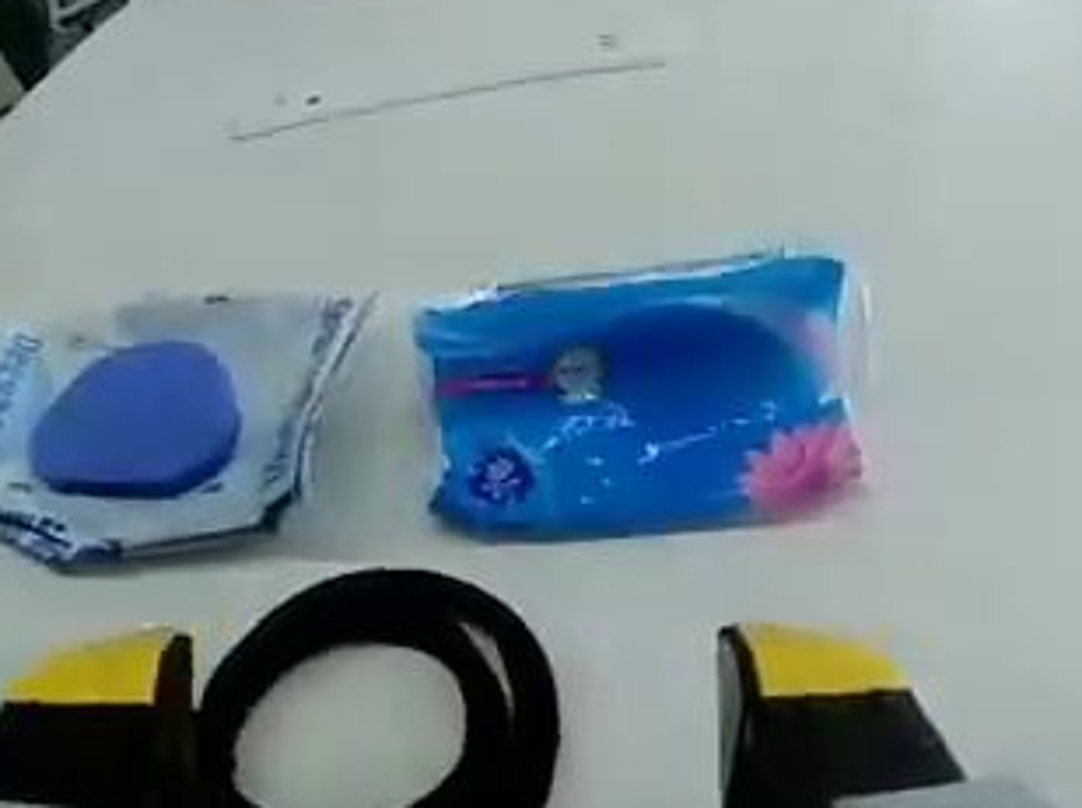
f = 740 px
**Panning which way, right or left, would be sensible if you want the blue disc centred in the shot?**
left

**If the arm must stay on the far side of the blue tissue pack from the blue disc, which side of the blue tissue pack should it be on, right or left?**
right

